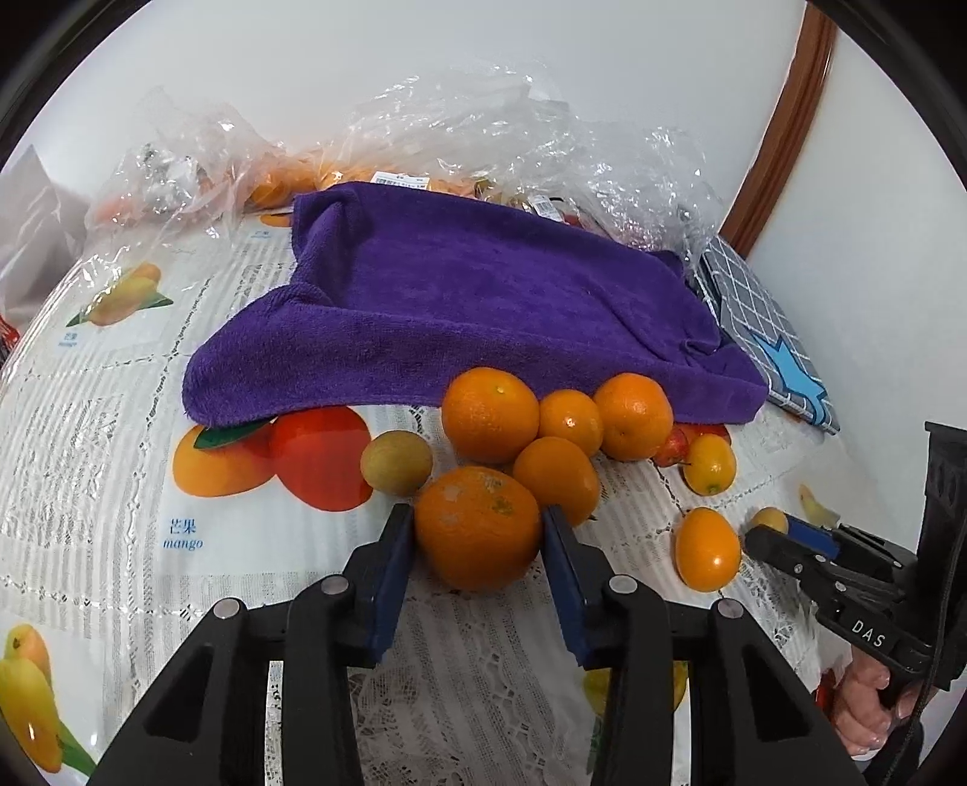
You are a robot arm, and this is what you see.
Which do you think is wider in real life, the yellow fruit at <397, 459> or the big orange at <478, 522>?
The big orange

Would getting the purple cloth at <408, 290> to the big orange at <478, 522> involve moving it closer to the camera or farther from the camera?
Closer

Compared with the yellow fruit at <397, 459>, is the purple cloth at <408, 290> down or up in the picture?
Up

Relative to the purple cloth at <408, 290>, is the big orange at <478, 522> up or down in the image?
Down

